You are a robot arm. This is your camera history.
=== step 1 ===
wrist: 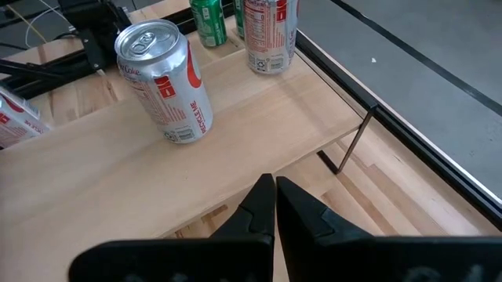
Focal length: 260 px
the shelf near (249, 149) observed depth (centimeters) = 29.1
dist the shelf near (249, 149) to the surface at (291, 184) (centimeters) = 19.9
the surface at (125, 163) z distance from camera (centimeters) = 29.1
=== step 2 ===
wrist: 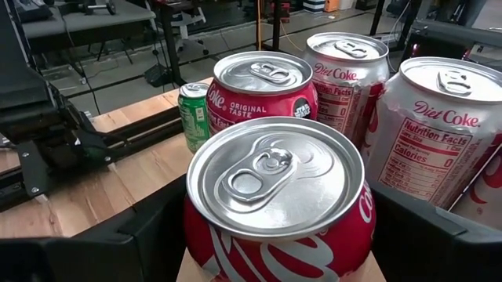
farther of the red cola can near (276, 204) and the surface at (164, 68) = surface at (164, 68)
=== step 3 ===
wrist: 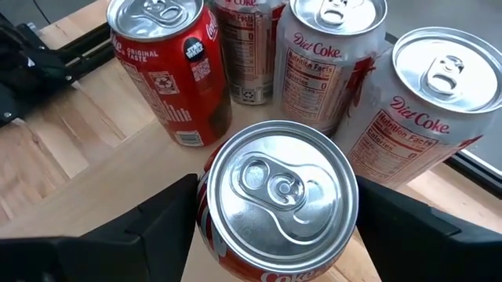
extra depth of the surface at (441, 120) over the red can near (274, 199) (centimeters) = 2.6
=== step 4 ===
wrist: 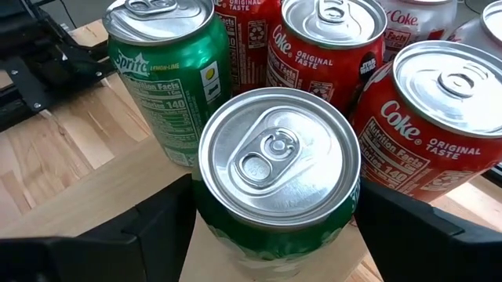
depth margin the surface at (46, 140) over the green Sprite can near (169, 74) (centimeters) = 27.3
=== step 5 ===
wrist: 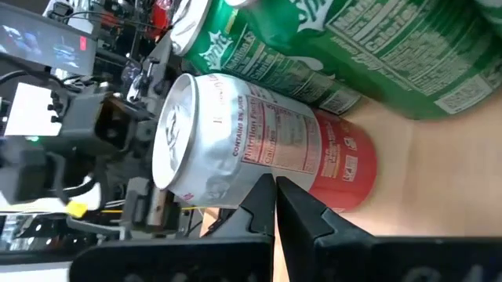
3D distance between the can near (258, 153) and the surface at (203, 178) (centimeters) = 2.6
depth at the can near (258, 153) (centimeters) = 10.9
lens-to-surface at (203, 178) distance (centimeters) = 10.5
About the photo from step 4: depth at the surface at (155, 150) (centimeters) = 22.6
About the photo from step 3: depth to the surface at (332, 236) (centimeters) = 8.4
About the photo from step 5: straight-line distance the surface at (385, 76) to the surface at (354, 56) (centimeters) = 1.9
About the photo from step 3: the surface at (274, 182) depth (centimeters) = 9.0
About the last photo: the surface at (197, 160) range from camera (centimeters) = 10.2
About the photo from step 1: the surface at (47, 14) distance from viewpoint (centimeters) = 221.1
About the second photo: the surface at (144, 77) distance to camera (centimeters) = 227.4
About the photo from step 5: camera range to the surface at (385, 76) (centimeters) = 9.4
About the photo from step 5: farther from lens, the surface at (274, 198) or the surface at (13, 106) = surface at (13, 106)
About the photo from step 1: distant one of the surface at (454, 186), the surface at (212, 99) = surface at (454, 186)
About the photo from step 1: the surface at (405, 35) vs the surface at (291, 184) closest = surface at (291, 184)
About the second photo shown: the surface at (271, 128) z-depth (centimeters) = 9.7
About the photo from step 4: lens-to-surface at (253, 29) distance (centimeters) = 15.8
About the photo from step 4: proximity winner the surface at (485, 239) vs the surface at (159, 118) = surface at (485, 239)
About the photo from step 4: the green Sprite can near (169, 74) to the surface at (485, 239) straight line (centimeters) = 12.9
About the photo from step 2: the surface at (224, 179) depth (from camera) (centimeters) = 7.8
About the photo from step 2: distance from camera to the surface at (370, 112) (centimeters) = 17.4
